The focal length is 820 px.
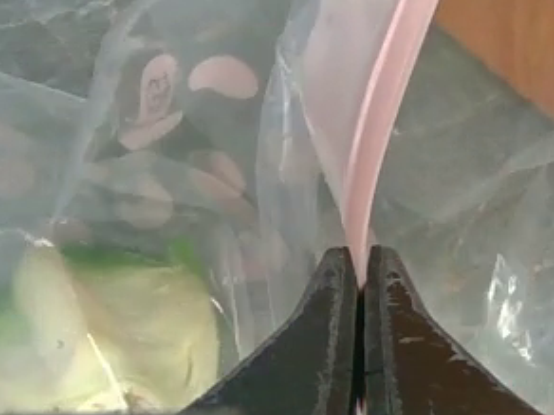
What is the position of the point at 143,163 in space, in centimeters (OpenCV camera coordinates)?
(-5.6, -1.9, 36.1)

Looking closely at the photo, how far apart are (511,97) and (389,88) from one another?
0.282m

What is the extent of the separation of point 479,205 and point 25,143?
21.0 centimetres

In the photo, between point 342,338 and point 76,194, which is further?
point 76,194

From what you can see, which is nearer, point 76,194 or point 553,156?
point 76,194

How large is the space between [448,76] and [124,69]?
155 mm

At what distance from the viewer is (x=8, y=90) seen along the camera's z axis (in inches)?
14.36

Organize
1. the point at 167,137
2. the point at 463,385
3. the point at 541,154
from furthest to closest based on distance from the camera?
the point at 541,154 → the point at 167,137 → the point at 463,385

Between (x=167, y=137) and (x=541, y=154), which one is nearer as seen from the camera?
(x=167, y=137)

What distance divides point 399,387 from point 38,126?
0.305 m

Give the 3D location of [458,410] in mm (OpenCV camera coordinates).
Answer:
(18, 20, 79)

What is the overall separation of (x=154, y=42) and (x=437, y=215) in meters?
0.154

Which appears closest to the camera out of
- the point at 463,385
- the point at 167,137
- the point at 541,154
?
the point at 463,385

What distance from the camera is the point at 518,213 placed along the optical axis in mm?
399

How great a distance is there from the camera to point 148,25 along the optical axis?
14.54 inches

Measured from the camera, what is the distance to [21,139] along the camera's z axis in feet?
1.191

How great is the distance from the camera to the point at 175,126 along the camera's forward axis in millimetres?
361

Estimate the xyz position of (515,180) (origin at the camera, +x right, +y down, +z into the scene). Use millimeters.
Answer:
(119, -13, 400)

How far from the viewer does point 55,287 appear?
34.9 centimetres

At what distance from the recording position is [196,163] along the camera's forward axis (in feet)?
1.177

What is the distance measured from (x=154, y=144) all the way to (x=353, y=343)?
26.7 centimetres

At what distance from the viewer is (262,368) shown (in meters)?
0.094

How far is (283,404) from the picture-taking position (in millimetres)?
84
